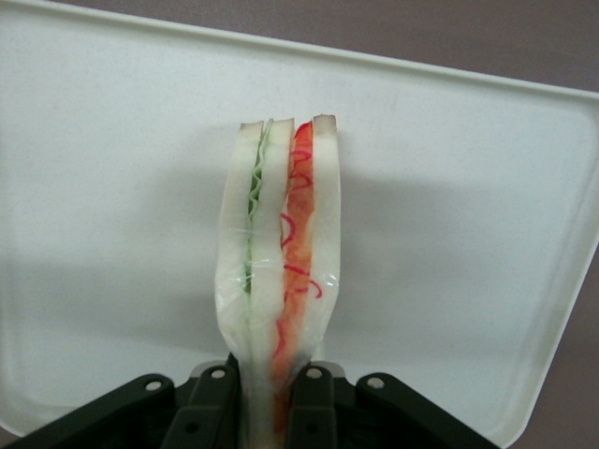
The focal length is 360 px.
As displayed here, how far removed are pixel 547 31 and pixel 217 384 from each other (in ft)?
0.803

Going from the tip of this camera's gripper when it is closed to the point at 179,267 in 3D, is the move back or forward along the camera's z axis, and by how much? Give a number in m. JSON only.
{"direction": "forward", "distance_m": 0.063}

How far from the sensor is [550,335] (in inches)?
10.21

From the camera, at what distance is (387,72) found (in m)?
0.201

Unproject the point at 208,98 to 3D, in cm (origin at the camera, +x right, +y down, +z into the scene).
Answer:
(-5.2, -7.2, 19.9)

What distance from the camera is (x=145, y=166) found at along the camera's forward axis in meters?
0.207

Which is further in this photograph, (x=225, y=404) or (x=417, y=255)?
(x=417, y=255)

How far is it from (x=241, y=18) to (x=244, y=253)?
0.135 meters

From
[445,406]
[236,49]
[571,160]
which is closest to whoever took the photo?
[236,49]

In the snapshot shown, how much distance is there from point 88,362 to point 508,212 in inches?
11.53

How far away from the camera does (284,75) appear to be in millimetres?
198

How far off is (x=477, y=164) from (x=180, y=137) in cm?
17.7

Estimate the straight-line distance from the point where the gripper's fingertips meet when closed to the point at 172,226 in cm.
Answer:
10.1

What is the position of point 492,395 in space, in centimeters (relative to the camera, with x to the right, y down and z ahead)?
(14.5, 12.6, 27.3)

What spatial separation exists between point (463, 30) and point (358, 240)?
0.433 ft

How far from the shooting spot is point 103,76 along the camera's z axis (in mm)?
192

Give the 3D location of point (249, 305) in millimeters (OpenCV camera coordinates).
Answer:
(-18, 26, 123)

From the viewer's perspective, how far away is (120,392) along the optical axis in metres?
0.107

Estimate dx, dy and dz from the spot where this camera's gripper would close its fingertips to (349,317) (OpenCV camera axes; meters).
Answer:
(0.044, 0.007, 0.081)

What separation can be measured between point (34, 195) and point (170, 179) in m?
0.078

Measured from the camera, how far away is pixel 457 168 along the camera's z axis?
22.0 centimetres

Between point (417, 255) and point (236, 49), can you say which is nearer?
point (236, 49)

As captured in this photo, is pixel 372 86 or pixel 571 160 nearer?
pixel 372 86

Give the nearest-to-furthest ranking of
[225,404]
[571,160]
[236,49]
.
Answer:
[225,404] → [236,49] → [571,160]

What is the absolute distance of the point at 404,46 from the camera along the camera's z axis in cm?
19.9

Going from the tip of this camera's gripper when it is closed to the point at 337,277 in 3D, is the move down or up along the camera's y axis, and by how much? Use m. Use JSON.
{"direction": "up", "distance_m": 0.035}

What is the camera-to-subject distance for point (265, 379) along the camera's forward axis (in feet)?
0.382
